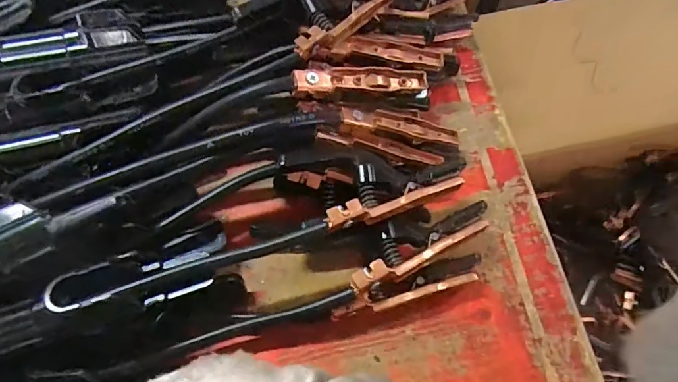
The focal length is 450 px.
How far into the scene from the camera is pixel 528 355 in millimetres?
283

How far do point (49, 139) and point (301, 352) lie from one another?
0.21 metres

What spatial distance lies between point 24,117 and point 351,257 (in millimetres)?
229

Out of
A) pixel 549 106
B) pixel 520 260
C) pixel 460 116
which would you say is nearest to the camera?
pixel 520 260

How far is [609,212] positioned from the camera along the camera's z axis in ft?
1.77

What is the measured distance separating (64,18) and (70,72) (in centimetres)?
6.9

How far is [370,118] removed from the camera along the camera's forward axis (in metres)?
0.31

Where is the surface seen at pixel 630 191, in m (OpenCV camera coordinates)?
(0.354, 0.001, 0.550)

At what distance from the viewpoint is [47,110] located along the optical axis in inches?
11.29

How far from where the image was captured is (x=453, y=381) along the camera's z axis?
0.28 meters

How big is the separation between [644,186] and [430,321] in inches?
16.32

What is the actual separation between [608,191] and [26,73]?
0.59 meters

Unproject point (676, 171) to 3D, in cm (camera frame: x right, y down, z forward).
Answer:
(40.5, -2.3, 54.4)

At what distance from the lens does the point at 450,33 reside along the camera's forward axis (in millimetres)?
373

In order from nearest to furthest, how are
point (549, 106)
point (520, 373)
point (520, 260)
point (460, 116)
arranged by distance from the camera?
point (520, 373)
point (520, 260)
point (460, 116)
point (549, 106)

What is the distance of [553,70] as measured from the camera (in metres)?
0.48

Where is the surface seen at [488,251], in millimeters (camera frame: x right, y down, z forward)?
(103, 41, 311)

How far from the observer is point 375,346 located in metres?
0.29

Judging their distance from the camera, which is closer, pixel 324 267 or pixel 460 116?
pixel 324 267

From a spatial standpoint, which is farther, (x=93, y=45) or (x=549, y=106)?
(x=549, y=106)

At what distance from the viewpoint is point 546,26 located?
492mm

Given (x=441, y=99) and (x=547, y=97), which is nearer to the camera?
(x=441, y=99)

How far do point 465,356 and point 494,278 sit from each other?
55mm
